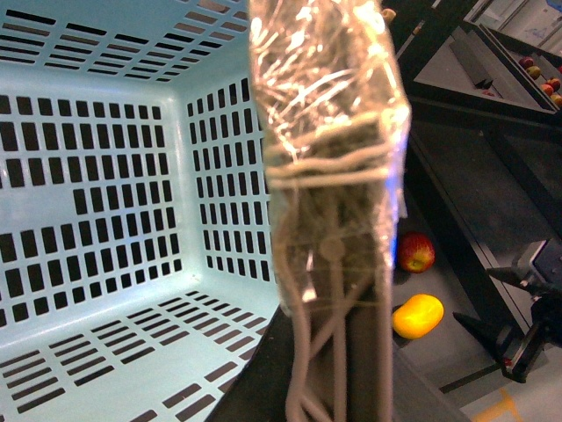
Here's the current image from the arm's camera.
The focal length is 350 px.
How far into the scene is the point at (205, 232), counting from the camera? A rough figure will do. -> Approx. 37 cm
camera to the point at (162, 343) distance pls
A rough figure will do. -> Approx. 27 cm
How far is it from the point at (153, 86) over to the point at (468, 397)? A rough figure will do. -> Approx. 63 cm
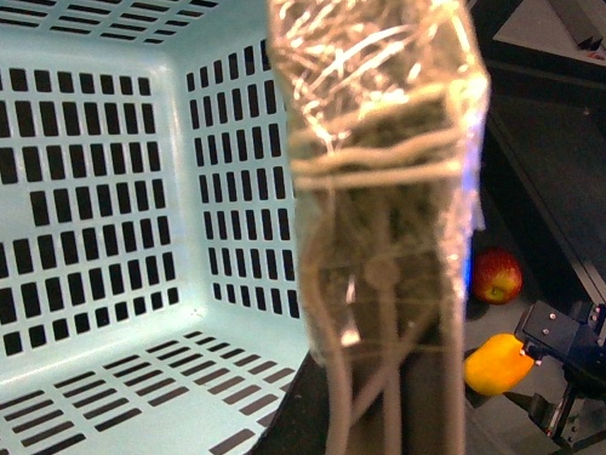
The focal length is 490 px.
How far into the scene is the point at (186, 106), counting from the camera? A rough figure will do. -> Approx. 34 cm
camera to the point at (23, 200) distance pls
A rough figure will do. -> Approx. 29 cm
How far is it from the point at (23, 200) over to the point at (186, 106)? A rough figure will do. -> Approx. 12 cm
